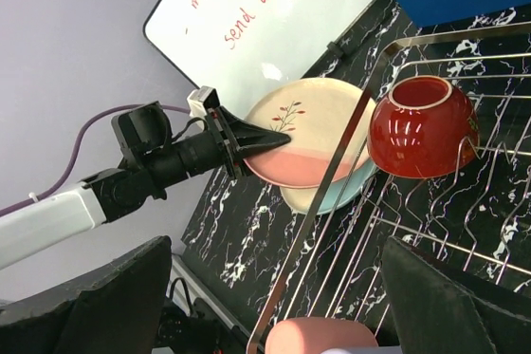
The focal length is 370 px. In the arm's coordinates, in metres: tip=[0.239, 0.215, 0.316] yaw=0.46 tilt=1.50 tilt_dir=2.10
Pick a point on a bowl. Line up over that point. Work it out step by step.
Bowl: pixel (420, 127)
Going straight down, the gripper lands at: (519, 352)
Error right in the image ≈ 0.011 m, after correcting for the viewing angle (in raw pixels, the point is left of the landing spot)
Error up in the image ≈ 0.184 m
Image right, in the arm's axes = (cos(yaw), sin(yaw)) = (cos(0.46), sin(0.46)) = (0.896, 0.444)
Image up, in the arm's axes = (-sin(yaw), cos(yaw)) = (-0.444, 0.896)
Move = error right × image right + error up × image up = 0.011 × (0.896, 0.444) + 0.184 × (-0.444, 0.896) = (-0.072, 0.170) m
Target = tip + move = (0.239, 0.215) + (-0.072, 0.170) = (0.167, 0.385) m
Distance to move = √((-0.072)² + 0.170²) = 0.185 m
Lined up to begin with (within 0.02 m)? 0.185 ≥ 0.02, so no
